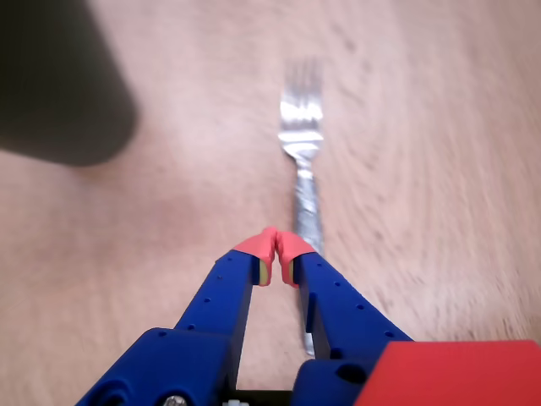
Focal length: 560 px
Next: depth of the fork at (303, 144) minus depth of pixel (318, 293). Report lengths in inches. Leave out the unit.
8

Of the two, pixel (183, 353) and pixel (160, 192), which one is farther back?
pixel (160, 192)

What's the 3D distance pixel (183, 353) to the fork at (303, 144) (inches)? Leave out the unit.
10

If you measured straight from pixel (318, 293) to pixel (160, 192) with a ruler, what would you get (inches)? Leave out the unit.
8

